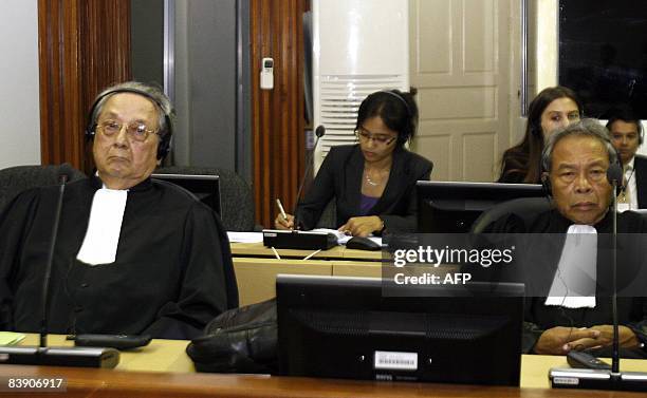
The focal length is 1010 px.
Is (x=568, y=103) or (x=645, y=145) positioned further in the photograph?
(x=645, y=145)

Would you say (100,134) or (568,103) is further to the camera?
(568,103)

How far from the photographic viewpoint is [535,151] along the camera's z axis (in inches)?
168

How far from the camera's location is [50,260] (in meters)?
2.12

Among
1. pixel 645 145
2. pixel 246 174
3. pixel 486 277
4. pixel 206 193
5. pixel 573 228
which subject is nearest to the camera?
pixel 486 277

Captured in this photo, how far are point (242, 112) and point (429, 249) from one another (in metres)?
4.97

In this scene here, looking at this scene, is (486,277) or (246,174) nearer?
(486,277)

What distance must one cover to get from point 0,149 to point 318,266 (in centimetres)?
200

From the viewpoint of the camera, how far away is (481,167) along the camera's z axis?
673 centimetres

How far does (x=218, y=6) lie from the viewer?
6637 millimetres

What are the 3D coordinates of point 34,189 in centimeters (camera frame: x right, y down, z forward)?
(-84, -3, 293)

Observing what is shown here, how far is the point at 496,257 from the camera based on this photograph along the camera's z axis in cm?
194

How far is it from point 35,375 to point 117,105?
1.29 meters

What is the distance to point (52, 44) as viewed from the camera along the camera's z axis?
16.8ft

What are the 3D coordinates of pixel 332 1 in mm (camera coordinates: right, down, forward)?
(51, -1127, 5773)

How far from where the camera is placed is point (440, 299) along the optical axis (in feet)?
5.59

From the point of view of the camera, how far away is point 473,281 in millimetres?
1718

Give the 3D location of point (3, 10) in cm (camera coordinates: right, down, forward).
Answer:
(-149, -88, 472)

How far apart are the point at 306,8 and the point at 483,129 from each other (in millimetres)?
1418

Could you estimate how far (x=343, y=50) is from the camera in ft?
19.0

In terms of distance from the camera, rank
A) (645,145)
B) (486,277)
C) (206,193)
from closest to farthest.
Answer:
(486,277) < (206,193) < (645,145)

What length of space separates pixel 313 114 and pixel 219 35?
40.0 inches

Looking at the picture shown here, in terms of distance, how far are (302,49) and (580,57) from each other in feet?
5.66
